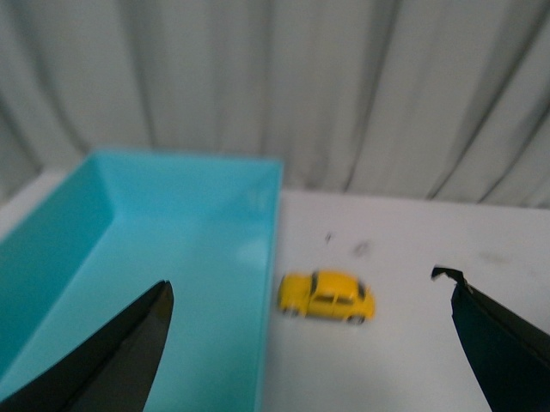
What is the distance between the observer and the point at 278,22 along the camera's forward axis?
378 millimetres

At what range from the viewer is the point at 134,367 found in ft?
0.257

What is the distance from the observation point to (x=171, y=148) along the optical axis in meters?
0.511

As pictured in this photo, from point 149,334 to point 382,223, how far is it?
46.7 cm

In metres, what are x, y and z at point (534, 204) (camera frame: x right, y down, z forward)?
(0.424, -0.010, 0.555)

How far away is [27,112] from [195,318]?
15.25 inches

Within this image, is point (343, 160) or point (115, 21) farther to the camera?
point (343, 160)

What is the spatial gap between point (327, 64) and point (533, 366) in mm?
395

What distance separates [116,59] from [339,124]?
0.961 ft

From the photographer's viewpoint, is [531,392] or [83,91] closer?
[531,392]

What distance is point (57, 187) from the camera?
372 millimetres

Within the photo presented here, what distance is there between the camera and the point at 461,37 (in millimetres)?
380

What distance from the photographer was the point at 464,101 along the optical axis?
1.424ft

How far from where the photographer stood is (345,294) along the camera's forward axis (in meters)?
0.351

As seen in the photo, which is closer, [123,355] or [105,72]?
[123,355]

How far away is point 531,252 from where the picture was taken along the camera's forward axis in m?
0.478

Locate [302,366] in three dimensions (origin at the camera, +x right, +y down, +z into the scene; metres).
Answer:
(0.027, 0.151, 0.331)
